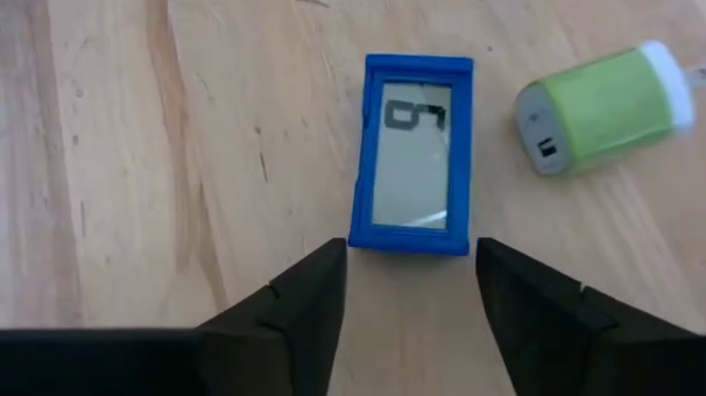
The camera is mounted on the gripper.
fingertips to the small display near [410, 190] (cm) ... 1.9
